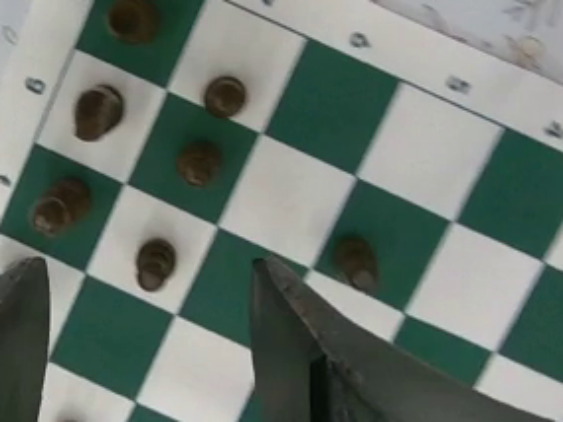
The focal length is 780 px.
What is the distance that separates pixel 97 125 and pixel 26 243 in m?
0.060

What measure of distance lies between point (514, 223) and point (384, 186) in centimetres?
4.8

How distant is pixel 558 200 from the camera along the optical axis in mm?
290

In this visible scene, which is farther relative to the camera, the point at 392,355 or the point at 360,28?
the point at 360,28

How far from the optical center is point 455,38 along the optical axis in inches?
10.98

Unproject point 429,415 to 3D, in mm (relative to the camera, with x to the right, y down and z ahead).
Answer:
(14, 20, 80)

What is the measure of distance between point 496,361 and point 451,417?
232 mm

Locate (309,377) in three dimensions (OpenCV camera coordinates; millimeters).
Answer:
(3, 20, 97)

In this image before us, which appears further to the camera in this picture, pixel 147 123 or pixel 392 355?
pixel 147 123

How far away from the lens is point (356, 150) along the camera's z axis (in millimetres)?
282

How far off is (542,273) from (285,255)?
91 mm

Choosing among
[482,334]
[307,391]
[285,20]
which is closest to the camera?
[307,391]

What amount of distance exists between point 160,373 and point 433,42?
6.11 inches

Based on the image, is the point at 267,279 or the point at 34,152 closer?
the point at 267,279

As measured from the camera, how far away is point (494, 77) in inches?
11.03

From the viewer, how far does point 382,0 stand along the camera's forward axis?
0.275 meters

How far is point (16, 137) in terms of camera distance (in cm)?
27.2

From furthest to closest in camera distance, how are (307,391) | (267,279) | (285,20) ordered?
1. (285,20)
2. (267,279)
3. (307,391)

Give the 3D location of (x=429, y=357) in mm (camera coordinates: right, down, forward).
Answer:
(53, 54, 298)

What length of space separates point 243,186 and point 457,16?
3.70 inches

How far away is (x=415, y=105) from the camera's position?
0.920ft

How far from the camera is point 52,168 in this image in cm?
27.5

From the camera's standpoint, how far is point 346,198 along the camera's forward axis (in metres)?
0.285
